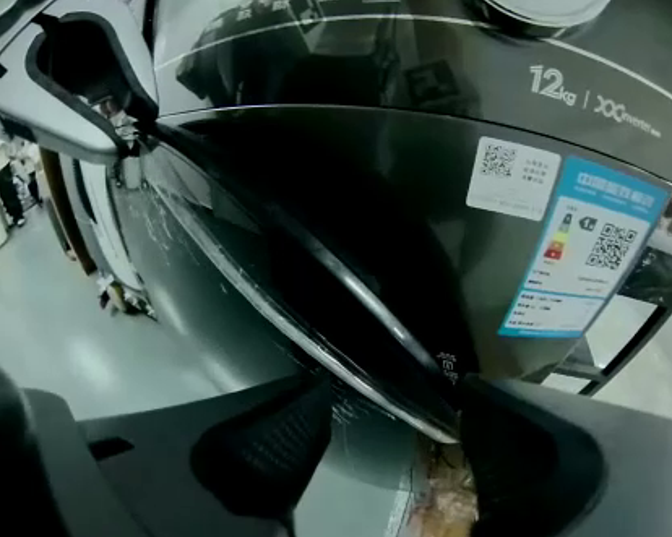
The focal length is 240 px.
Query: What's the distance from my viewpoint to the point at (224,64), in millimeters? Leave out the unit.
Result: 127
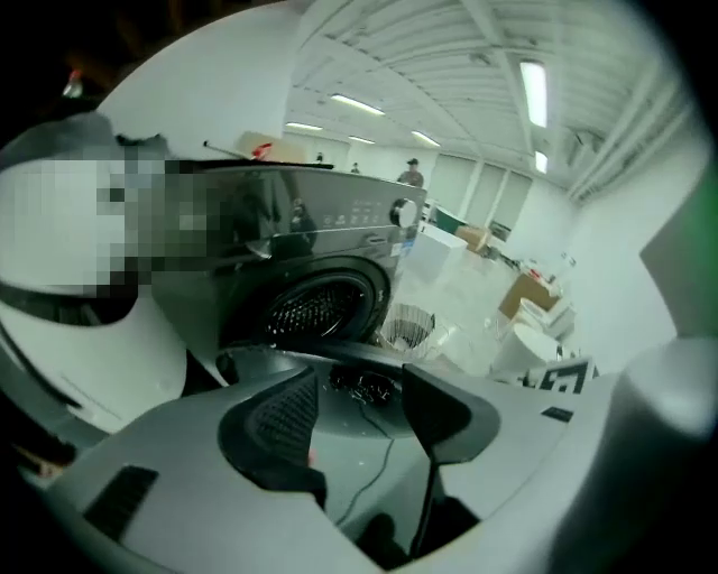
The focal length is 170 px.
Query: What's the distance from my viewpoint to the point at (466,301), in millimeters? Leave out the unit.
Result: 2145
